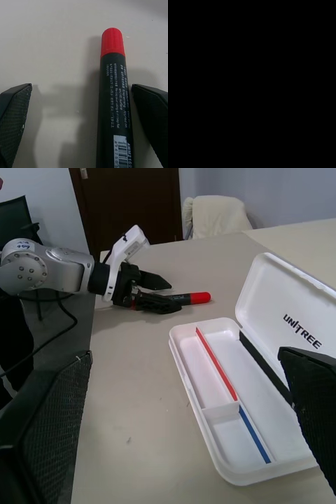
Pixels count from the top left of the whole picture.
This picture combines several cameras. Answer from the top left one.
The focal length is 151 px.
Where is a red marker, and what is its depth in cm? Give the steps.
Location: (113, 100)
Edges: (99, 97), (129, 97)
Size in the image = 129 - 99 = 30 px
Real size ≈ 1.7 cm
Depth = focal length · real size / size in the image = 151 · 1.7 / 30 = 8.6 cm
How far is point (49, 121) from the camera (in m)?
0.096
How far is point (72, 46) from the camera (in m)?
0.129
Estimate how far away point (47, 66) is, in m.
0.120
